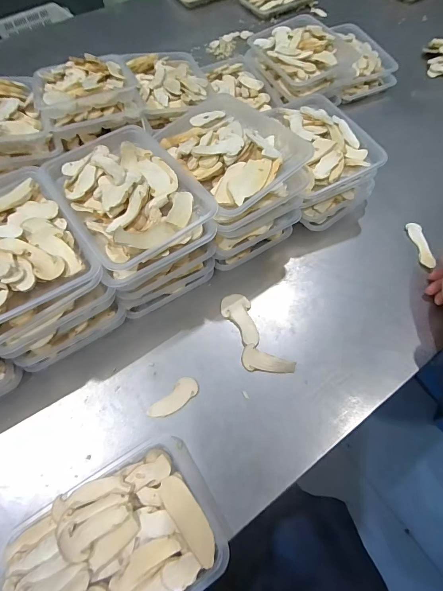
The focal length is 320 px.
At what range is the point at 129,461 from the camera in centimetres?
33.5

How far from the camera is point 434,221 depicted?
1.645 ft

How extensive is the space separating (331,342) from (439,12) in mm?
1022

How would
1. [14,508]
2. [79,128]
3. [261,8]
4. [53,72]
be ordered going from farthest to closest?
[261,8] > [53,72] > [79,128] > [14,508]

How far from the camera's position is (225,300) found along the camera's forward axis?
1.413 ft

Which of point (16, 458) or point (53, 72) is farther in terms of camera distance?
point (53, 72)

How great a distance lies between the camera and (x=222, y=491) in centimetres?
33.0

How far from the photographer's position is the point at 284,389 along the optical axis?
14.96 inches

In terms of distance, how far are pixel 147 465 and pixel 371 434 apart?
0.910 meters

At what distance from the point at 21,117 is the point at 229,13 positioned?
0.682 m

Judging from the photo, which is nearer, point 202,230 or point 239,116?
point 202,230

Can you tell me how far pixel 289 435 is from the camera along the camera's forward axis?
14.02 inches

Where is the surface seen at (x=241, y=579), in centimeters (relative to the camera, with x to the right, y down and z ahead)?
(2.6, 35.9, 40.0)

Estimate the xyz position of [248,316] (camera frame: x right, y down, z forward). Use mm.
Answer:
(36, 28, 422)

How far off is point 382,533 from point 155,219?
112.9cm

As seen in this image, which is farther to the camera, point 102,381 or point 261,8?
point 261,8

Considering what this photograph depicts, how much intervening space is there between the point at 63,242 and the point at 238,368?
242 millimetres

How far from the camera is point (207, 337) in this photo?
1.341 feet

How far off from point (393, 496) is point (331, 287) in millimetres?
872

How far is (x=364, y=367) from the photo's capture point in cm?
38.9

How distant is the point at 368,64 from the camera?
637mm

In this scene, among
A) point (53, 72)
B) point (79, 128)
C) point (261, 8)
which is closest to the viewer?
point (79, 128)

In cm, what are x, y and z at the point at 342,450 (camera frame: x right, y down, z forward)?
(38.7, 49.3, 100.6)
